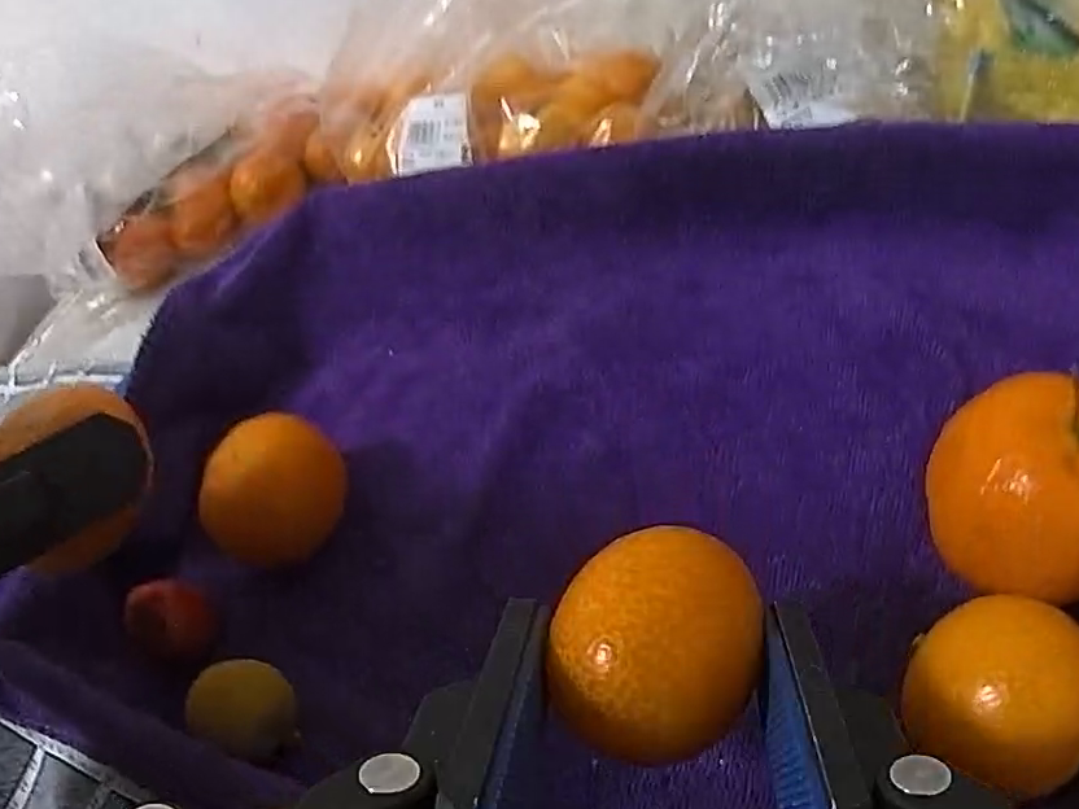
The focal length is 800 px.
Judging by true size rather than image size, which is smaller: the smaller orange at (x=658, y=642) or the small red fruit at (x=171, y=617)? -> the small red fruit
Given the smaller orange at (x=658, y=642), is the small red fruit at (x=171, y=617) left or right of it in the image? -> left
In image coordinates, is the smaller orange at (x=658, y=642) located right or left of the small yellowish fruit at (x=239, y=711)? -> right
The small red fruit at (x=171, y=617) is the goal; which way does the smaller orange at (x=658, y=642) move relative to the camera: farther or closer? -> farther
